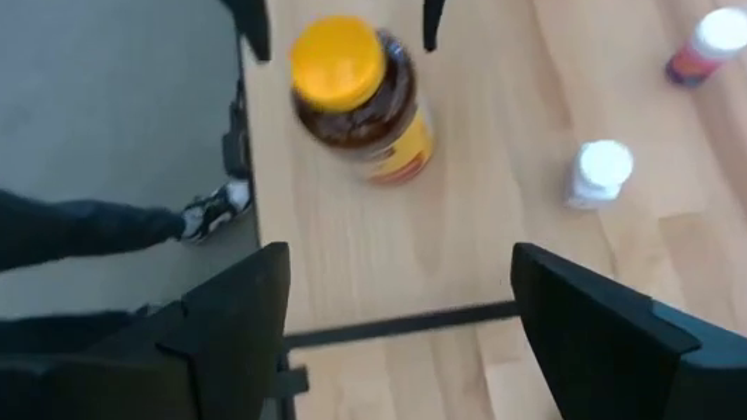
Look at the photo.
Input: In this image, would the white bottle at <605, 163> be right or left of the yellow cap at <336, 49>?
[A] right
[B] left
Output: [A] right
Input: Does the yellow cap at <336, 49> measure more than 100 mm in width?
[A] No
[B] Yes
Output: [A] No
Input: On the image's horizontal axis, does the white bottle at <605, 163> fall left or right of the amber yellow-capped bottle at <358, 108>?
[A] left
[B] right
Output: [B] right
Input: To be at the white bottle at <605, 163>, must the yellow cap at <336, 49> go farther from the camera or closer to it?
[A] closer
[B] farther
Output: [B] farther
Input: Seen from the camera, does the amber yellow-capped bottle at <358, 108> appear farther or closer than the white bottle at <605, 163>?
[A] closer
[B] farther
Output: [A] closer
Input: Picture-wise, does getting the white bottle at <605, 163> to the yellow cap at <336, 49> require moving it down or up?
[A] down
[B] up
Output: [B] up
